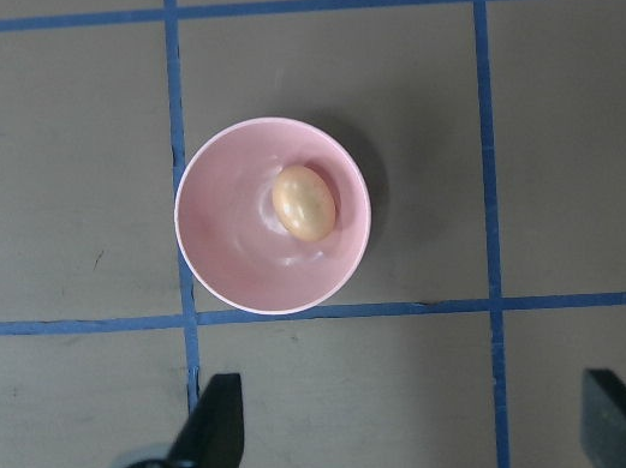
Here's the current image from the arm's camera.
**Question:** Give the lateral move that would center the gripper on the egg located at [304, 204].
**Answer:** Left: 5.6 centimeters.

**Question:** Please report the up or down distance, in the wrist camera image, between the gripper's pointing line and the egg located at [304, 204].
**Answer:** Up: 1.9 centimeters.

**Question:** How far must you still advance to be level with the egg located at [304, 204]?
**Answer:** ~23.8 centimeters.

